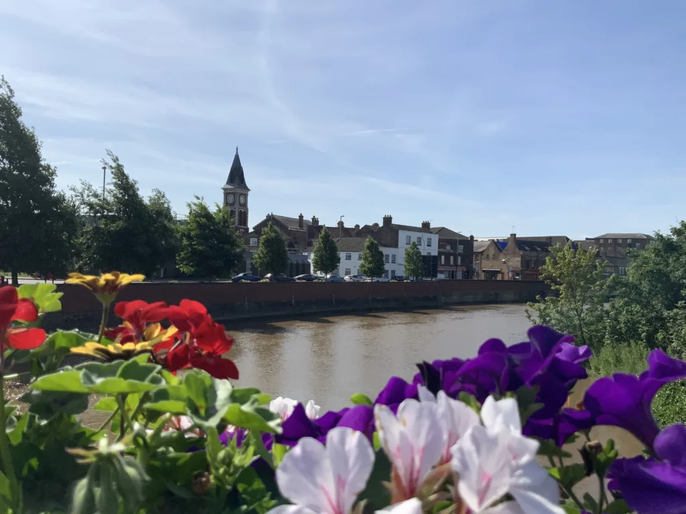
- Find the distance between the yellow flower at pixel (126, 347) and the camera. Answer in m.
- 0.463 meters
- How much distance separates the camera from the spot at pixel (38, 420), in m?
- 0.464 meters
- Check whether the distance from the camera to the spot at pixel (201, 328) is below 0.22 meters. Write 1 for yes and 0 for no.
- 0
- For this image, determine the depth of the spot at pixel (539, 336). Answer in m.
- 0.465 meters
